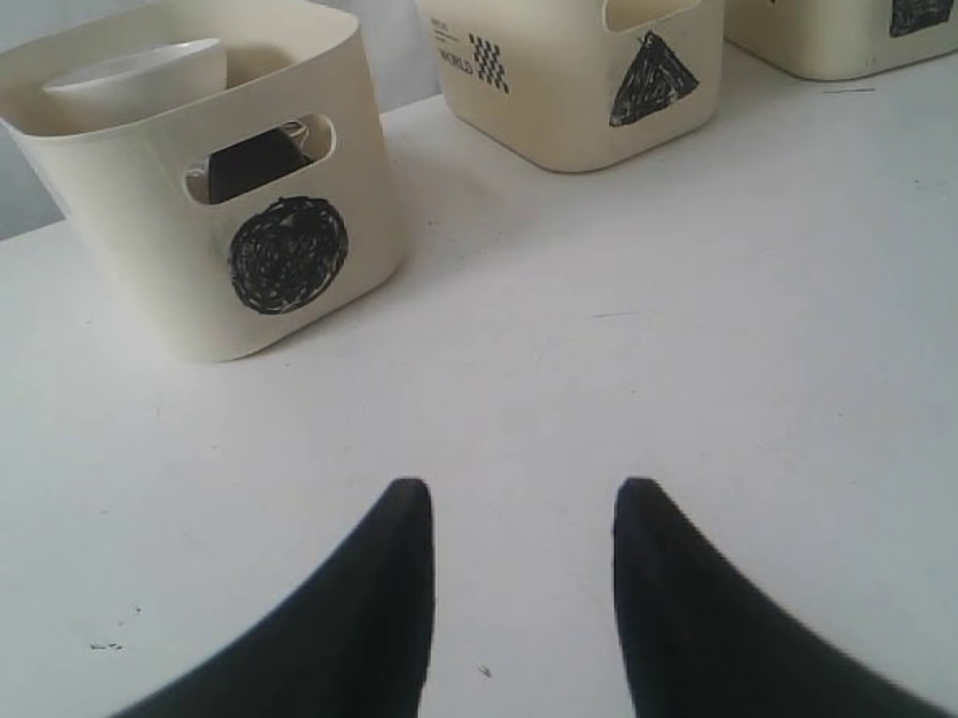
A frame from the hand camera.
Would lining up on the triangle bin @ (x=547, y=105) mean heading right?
Yes

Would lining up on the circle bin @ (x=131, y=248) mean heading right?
No

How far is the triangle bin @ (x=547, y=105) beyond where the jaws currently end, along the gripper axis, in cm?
About 43.5 centimeters

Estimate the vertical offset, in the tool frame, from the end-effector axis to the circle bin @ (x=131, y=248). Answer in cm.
2.7 centimeters down

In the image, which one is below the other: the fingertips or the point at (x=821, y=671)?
The point at (x=821, y=671)

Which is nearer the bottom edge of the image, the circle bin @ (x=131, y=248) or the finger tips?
The finger tips

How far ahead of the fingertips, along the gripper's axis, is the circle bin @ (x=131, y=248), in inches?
About 10.5 inches

